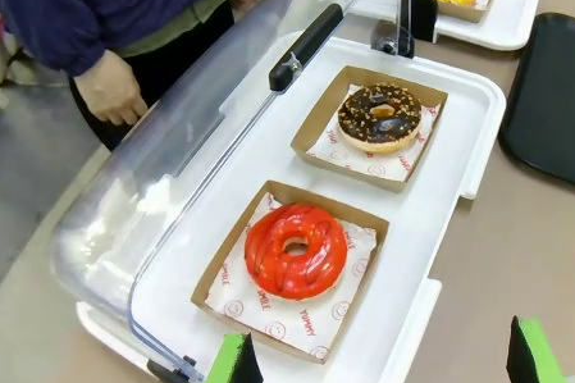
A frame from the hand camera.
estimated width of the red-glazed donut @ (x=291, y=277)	91 mm
